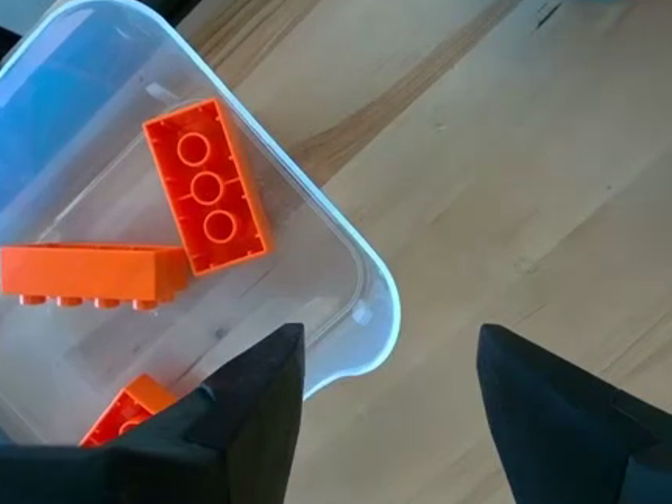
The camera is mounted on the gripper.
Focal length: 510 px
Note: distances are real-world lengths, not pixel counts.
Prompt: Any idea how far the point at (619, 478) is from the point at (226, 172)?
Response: 0.18 m.

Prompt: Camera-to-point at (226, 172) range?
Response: 0.21 m.

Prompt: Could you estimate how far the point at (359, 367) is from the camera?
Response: 0.15 m.

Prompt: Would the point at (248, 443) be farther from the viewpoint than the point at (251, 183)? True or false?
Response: False.

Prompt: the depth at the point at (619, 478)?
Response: 0.06 m.

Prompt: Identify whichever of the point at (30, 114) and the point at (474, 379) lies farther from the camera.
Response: The point at (474, 379).

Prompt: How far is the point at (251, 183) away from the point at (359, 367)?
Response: 0.10 m.

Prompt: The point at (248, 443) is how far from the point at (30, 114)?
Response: 0.18 m.

